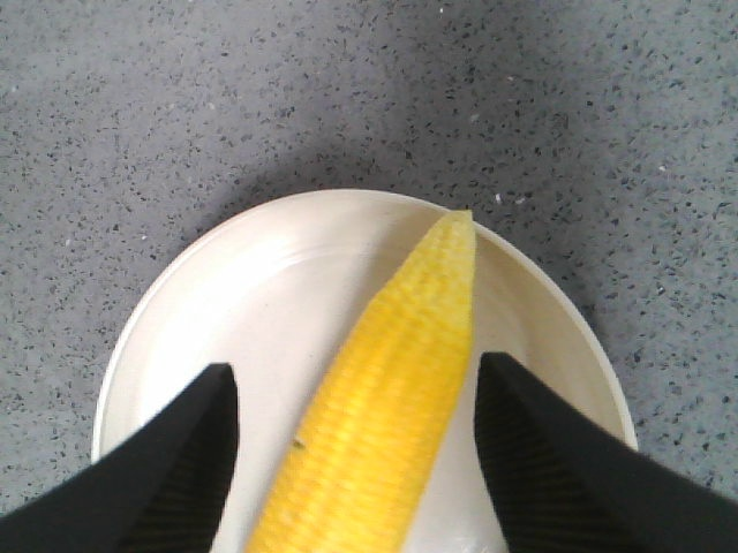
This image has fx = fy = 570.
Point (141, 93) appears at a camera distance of 0.263 m.
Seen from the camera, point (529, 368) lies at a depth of 0.196 m.
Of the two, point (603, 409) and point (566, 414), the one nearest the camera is point (566, 414).
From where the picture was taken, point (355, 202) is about 0.205 m away.
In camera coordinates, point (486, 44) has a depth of 0.226 m.
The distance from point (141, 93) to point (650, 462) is 0.251 m.
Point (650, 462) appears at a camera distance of 0.083 m.
